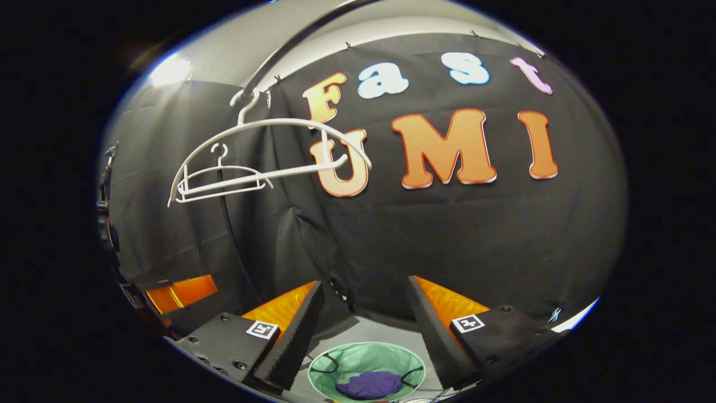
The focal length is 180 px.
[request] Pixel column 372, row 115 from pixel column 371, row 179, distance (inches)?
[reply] 12.8 in
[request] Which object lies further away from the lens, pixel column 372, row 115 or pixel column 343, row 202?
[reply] pixel column 343, row 202
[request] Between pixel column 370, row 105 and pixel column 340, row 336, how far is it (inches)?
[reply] 72.0 in
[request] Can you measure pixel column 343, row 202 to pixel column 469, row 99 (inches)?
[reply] 30.7 in
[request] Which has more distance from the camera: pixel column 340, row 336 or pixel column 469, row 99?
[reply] pixel column 340, row 336
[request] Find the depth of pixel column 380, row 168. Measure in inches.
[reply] 28.7 in
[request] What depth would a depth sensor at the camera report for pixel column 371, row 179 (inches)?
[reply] 30.2 in
